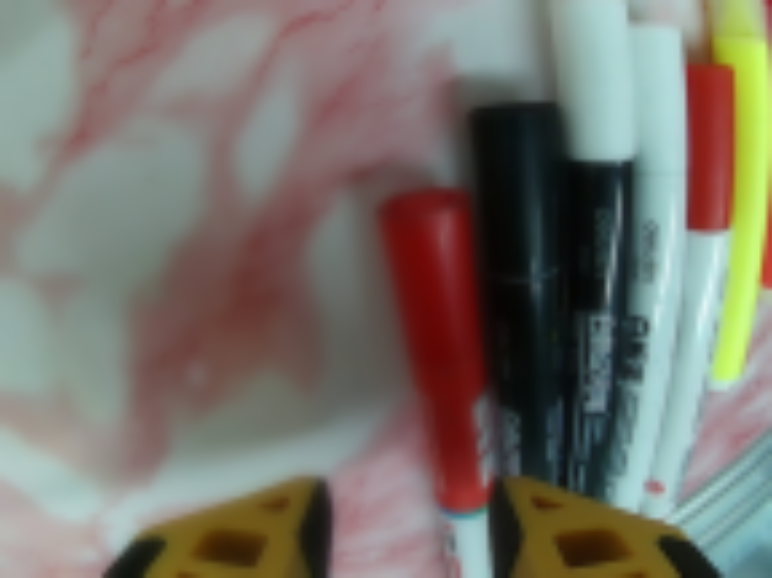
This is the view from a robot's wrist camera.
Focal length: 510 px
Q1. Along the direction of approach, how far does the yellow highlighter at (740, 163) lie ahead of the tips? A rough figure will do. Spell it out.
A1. Three centimetres

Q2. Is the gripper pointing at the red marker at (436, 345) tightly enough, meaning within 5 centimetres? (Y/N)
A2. Y

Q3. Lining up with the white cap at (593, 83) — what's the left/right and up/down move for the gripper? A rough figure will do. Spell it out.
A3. Right by four centimetres / up by seven centimetres

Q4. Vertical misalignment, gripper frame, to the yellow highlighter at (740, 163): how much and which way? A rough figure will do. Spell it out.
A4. Up by six centimetres

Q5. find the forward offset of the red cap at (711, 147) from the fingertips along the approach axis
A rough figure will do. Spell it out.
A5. Three centimetres

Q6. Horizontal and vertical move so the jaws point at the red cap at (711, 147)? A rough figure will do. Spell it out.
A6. Right by seven centimetres / up by six centimetres

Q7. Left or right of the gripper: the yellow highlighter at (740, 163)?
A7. Right

